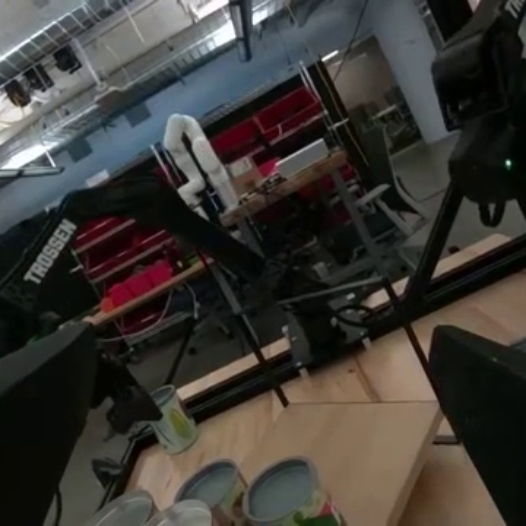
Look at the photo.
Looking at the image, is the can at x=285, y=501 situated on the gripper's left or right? right
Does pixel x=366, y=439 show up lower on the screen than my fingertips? yes
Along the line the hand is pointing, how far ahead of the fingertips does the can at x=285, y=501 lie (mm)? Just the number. 182
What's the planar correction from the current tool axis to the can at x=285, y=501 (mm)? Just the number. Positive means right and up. [30, -237]
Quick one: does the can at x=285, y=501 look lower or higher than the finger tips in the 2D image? lower
